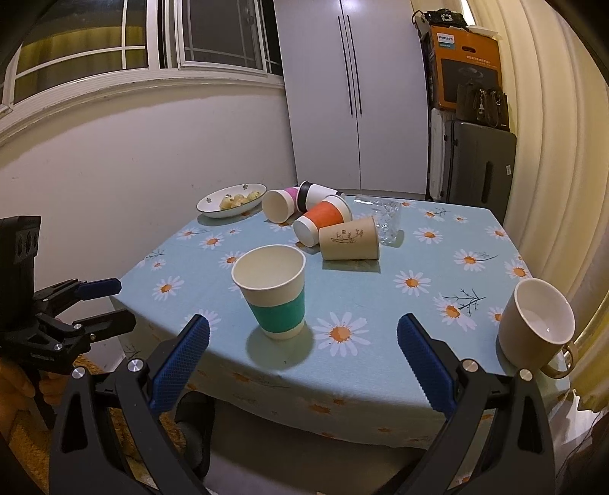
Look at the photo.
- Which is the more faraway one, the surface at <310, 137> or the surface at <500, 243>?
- The surface at <310, 137>.
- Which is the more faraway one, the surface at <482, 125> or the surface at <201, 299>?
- The surface at <482, 125>.
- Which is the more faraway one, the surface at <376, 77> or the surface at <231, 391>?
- The surface at <376, 77>.
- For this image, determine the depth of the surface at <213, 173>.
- 1006 mm.
